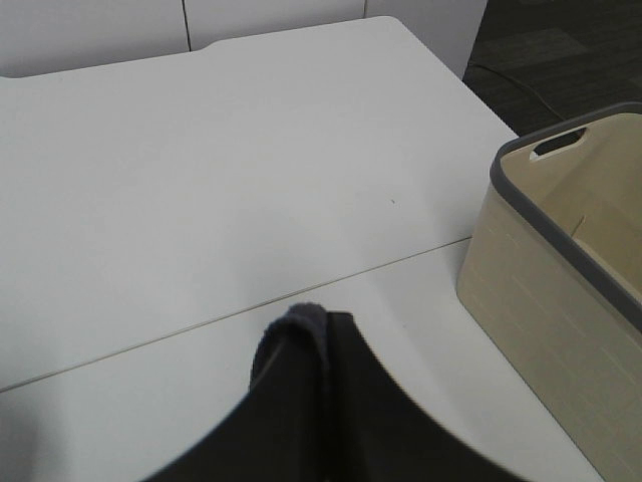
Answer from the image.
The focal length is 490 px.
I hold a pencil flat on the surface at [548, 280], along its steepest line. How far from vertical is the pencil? approximately 4 degrees
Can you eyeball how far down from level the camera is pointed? approximately 51 degrees
